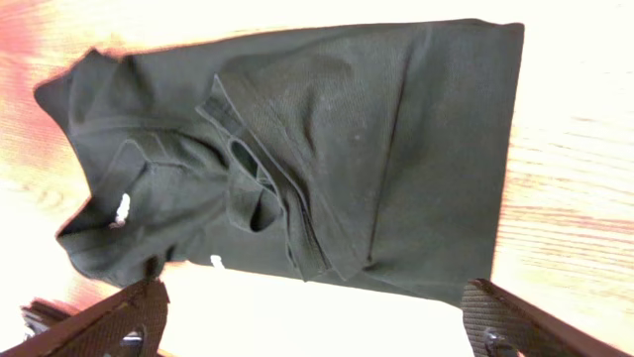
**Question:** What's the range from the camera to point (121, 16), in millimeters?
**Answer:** 280

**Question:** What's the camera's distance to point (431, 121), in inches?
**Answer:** 8.5

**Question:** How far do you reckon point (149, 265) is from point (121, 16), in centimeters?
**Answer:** 22.3

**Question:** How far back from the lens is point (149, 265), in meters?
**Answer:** 0.291

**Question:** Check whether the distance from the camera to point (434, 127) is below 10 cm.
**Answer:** no

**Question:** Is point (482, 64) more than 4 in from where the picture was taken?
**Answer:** yes

